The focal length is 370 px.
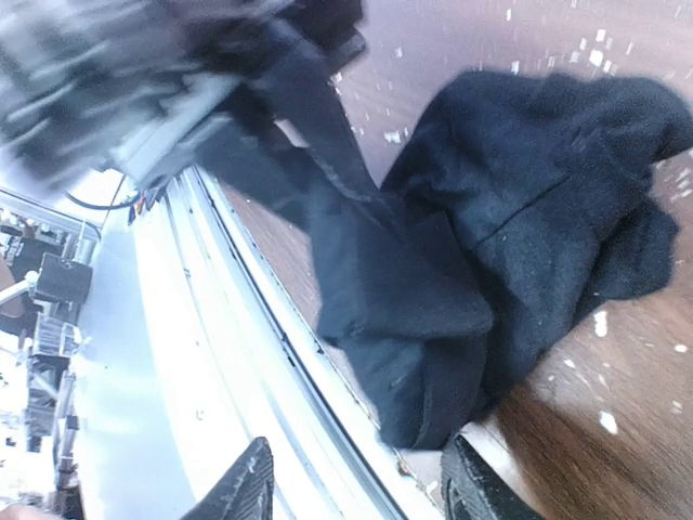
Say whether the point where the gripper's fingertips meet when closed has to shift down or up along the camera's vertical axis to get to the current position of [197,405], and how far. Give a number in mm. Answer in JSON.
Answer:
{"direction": "down", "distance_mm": 50}

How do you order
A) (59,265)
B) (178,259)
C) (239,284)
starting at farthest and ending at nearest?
(59,265), (178,259), (239,284)

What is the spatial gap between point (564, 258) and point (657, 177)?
5.4 centimetres

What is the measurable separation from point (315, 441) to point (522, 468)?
0.325 ft

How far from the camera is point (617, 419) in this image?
87 mm

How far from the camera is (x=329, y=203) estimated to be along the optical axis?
10.9 cm

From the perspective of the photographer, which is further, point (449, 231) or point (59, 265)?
point (59, 265)

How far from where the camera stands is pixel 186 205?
349 mm

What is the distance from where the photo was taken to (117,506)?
0.30 metres

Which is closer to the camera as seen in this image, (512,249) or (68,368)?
(512,249)

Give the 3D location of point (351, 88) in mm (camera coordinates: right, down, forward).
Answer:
(0, -110, 223)

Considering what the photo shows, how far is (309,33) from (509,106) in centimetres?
7.8

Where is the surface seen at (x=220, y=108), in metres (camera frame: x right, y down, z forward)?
(-0.037, -0.042, 0.094)

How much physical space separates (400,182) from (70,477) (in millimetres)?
831

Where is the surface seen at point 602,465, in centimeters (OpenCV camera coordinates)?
(8.0, 6.6, 8.5)

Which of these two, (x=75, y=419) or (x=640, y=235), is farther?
(x=75, y=419)

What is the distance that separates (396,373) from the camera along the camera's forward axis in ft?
0.29

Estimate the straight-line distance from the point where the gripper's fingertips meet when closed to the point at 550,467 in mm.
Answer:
66

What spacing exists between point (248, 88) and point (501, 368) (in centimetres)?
11.7

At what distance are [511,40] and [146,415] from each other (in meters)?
0.40

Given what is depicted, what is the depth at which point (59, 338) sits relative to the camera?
552mm

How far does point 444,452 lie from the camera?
9.0 cm

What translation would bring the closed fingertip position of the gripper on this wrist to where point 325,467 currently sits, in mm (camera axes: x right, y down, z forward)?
(-14, 44, 62)

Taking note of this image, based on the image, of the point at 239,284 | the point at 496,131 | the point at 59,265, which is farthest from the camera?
the point at 59,265

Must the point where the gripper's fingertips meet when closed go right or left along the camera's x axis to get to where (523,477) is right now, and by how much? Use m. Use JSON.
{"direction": "right", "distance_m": 0.057}

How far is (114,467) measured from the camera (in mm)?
326

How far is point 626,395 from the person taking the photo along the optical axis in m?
0.09
